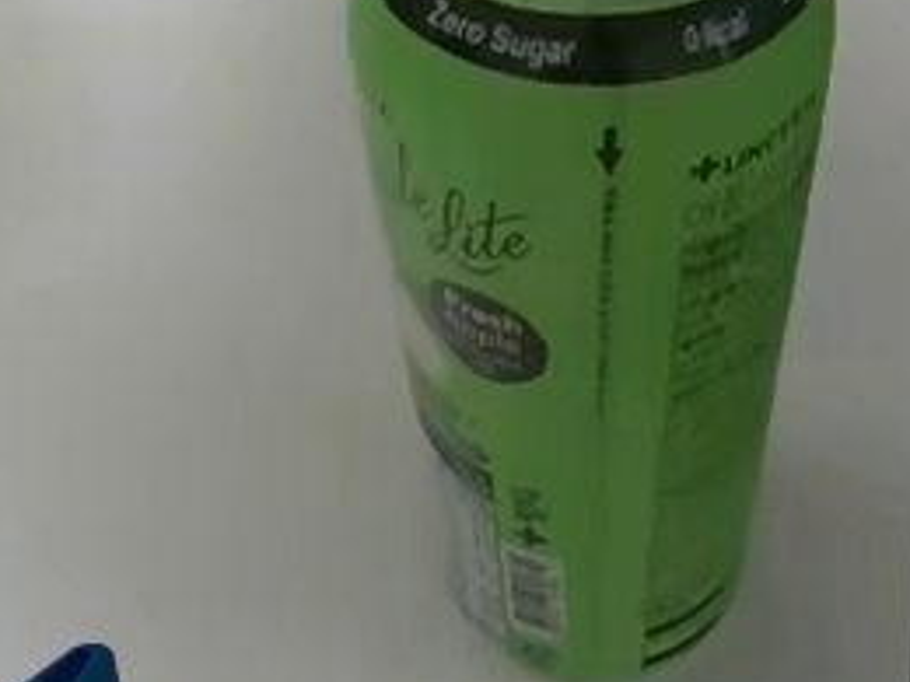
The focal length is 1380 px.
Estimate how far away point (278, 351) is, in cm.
33.3
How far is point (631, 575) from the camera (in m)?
0.242
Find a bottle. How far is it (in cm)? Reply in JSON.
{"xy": [589, 61], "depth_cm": 15.4}
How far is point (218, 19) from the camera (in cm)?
40.8
